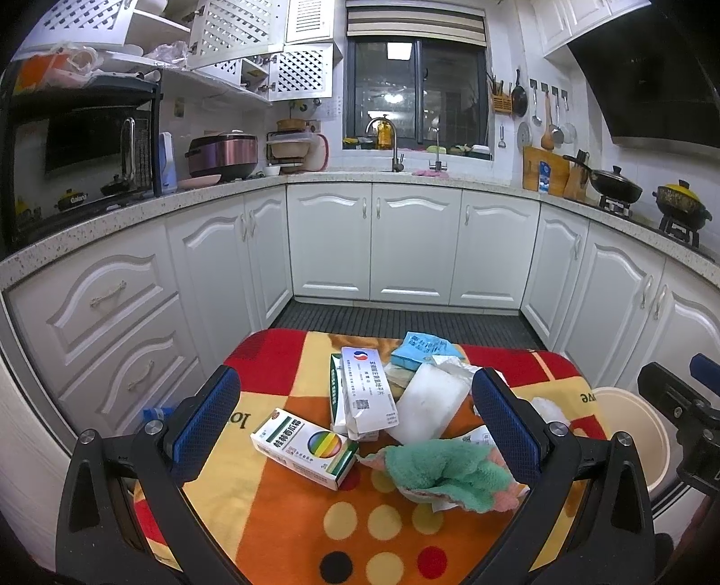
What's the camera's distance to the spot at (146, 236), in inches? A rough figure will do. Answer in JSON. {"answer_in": 20}
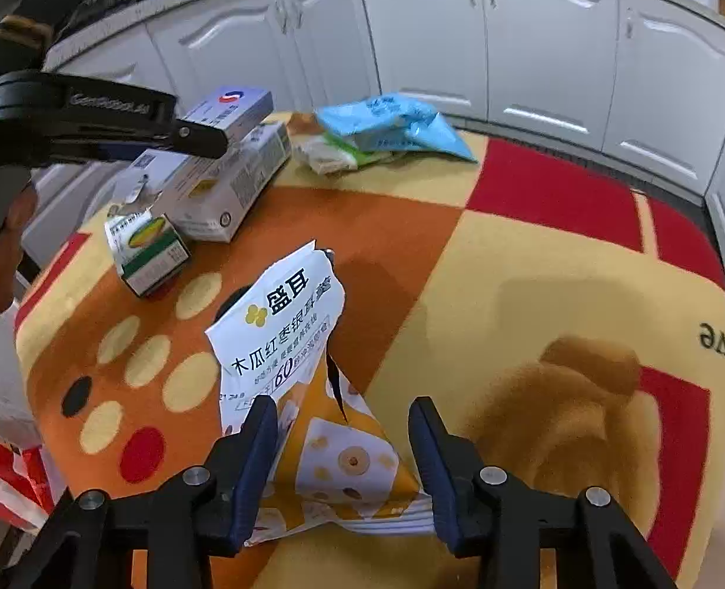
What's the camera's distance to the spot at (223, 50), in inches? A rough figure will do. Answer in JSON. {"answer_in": 27}
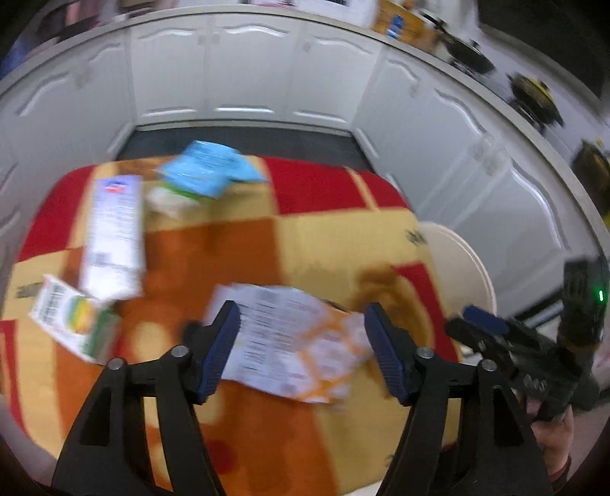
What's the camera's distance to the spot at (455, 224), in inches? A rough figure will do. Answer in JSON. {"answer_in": 28}
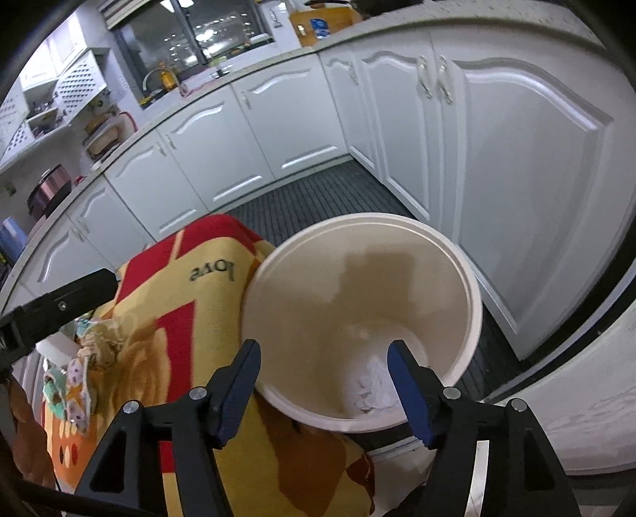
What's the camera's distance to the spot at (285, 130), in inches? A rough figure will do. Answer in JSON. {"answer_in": 44}
